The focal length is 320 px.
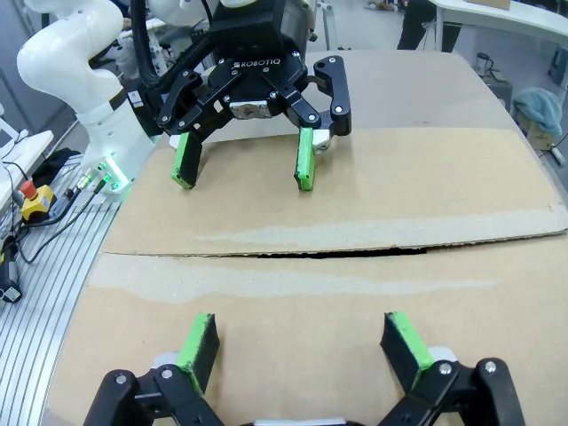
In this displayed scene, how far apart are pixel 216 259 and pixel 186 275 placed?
0.071ft

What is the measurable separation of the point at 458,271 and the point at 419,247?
0.028m

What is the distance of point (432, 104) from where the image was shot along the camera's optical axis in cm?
45.7

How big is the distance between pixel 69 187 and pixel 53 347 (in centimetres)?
44.5

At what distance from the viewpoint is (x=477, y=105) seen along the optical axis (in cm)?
44.6

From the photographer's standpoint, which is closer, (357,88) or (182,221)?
(182,221)

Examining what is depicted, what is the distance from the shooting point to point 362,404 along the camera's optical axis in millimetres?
119

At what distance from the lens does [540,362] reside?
10.7cm

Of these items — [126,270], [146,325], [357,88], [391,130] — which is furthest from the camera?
[357,88]

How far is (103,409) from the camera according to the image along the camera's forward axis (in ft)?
0.239

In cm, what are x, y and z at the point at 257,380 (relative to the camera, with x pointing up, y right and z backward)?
(-7.8, -1.3, -14.2)

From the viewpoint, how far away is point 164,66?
1.827m

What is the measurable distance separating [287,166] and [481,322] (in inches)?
6.79

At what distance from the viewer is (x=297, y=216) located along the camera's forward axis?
210mm

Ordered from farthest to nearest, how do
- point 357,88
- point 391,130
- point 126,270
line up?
point 357,88, point 391,130, point 126,270

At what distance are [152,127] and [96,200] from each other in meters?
1.370

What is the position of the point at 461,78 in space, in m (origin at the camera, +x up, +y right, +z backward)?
(0.274, 0.341, -0.513)

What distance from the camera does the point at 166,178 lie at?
0.258 meters

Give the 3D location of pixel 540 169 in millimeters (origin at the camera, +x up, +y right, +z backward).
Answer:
(41, 207, -199)

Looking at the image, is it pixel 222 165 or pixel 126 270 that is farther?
pixel 222 165

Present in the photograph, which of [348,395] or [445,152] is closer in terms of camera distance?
[348,395]

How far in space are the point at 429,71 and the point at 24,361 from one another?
37.32 inches

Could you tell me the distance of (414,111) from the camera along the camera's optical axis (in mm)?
448
